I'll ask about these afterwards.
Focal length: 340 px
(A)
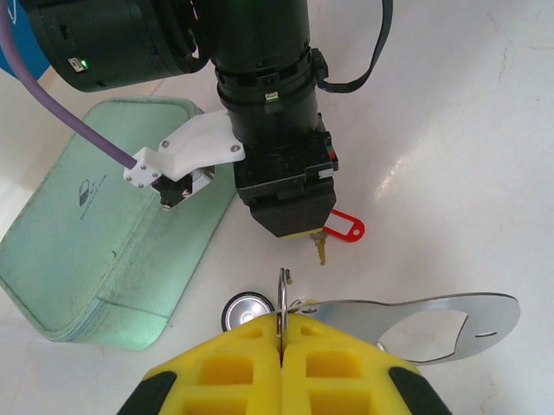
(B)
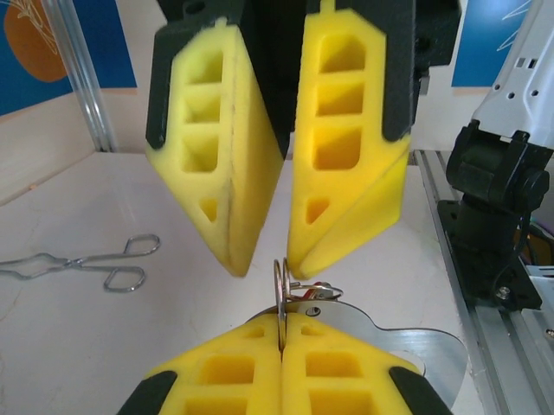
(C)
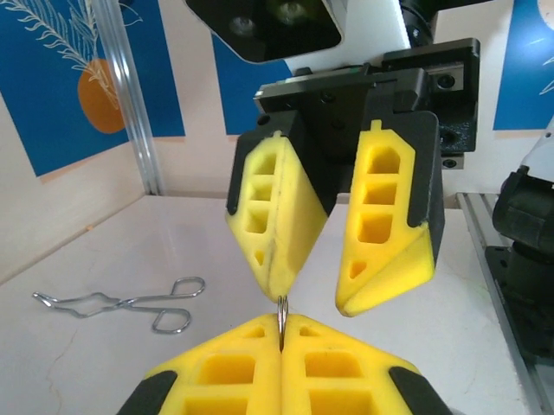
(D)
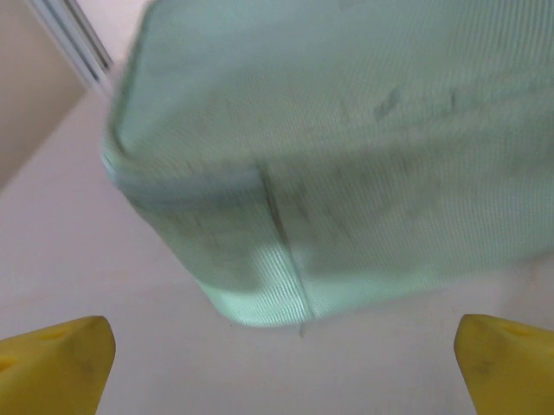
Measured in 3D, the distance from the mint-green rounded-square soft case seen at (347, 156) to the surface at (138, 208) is 0.06 m.
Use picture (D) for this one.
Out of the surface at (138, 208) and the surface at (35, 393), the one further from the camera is the surface at (138, 208).
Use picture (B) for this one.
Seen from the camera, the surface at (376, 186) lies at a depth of 0.07 m.
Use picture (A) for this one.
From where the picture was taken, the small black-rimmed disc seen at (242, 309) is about 0.29 m away.
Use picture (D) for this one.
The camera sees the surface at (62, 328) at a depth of 0.08 m.
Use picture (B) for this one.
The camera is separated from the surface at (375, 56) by 0.08 m.
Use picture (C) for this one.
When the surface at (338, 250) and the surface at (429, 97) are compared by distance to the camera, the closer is the surface at (429, 97).
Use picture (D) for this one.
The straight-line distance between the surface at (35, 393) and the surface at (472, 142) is 0.12 m.
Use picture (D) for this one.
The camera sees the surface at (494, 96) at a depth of 0.09 m.
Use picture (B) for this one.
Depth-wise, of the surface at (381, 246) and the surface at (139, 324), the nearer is the surface at (139, 324).
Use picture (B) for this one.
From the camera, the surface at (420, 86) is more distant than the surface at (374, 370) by 0.06 m.
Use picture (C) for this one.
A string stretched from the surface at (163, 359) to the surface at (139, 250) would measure 0.27 m.
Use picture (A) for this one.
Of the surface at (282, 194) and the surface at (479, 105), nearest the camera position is the surface at (282, 194).
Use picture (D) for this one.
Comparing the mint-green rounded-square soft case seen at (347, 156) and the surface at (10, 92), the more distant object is the surface at (10, 92).
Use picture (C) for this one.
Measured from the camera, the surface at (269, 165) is 0.14 m away.
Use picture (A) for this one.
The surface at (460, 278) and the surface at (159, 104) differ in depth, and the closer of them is the surface at (460, 278).
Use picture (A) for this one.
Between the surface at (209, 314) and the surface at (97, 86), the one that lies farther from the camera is the surface at (209, 314).
